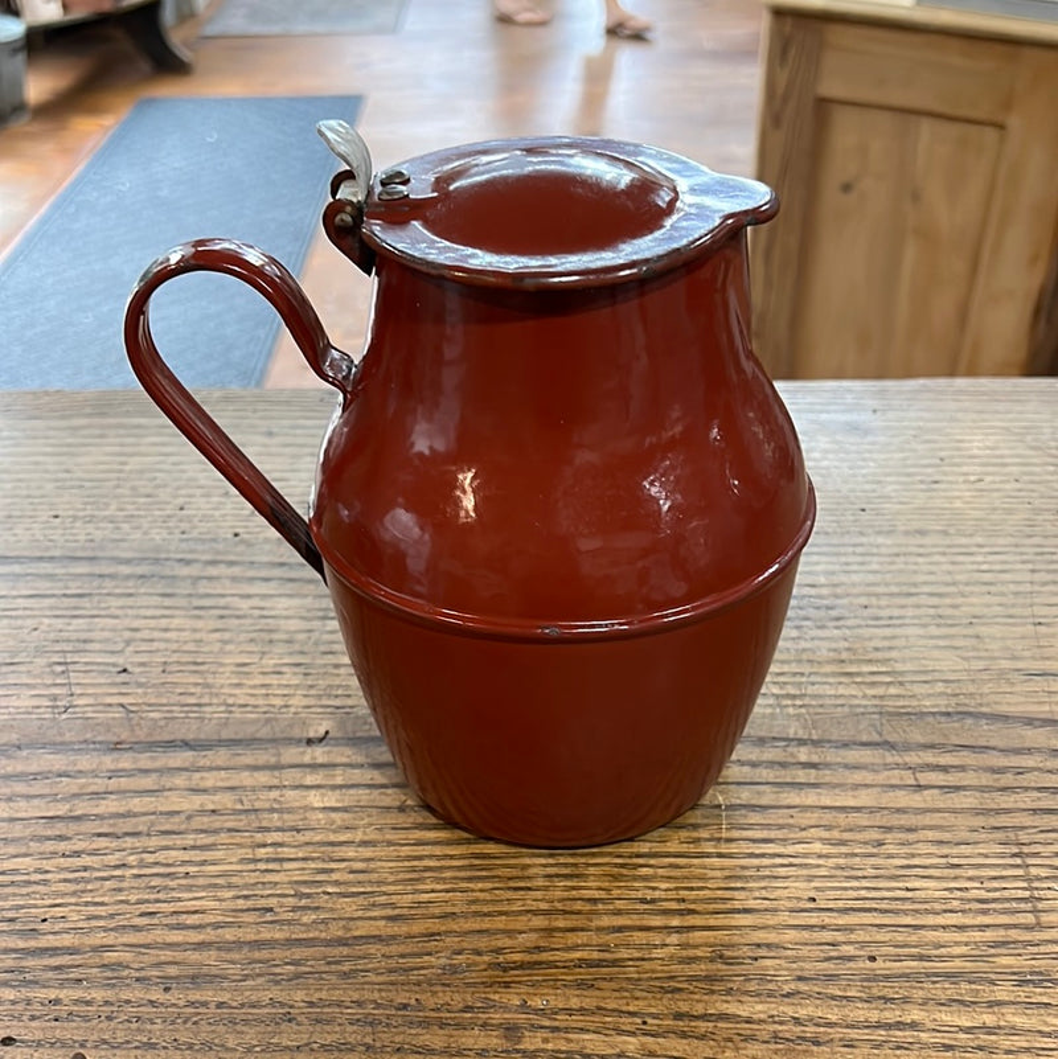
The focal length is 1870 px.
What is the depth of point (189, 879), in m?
0.55
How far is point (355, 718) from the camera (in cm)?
60.9
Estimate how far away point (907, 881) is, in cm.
54.5
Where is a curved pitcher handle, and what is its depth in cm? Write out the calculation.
Location: (193, 411)
Edge pixels: (196, 239), (320, 575)
Size in pixels = √((320 − 196)² + (575 − 239)²) = 358 px
Actual size ≈ 10.0 cm
Depth = focal length × actual size / size in pixels = 1870 × 10.0 / 358 = 52.2 cm
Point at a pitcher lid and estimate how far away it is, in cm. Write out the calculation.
Location: (553, 212)
Edge pixels: (366, 216), (775, 208)
Size in pixels = √((775 − 366)² + (216 − 208)²) = 409 px
Actual size ≈ 10.7 cm
Depth = focal length × actual size / size in pixels = 1870 × 10.7 / 409 = 48.9 cm
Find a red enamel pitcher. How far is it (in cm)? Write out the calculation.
Location: (538, 472)
Edge pixels: (475, 144), (612, 837)
Size in pixels = √((612 − 475)² + (837 − 144)²) = 706 px
Actual size ≈ 18.8 cm
Depth = focal length × actual size / size in pixels = 1870 × 18.8 / 706 = 49.8 cm
